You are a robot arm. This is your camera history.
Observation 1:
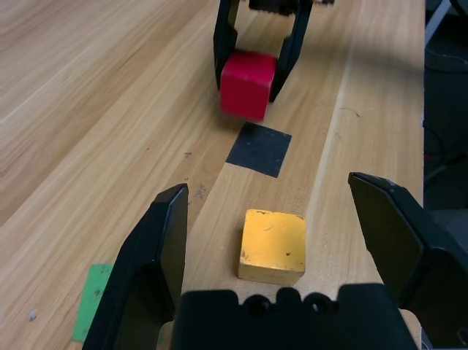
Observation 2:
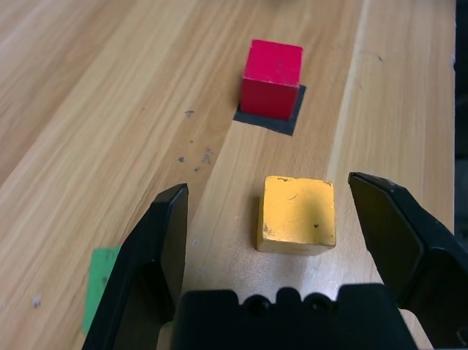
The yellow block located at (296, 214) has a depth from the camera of 6.2 inches.
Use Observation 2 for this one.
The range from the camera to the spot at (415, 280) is 3.2 inches.
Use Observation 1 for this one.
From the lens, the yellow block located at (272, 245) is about 7.0 inches away.
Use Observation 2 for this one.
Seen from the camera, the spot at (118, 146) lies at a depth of 8.6 inches.
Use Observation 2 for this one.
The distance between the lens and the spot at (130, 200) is 7.9 inches.
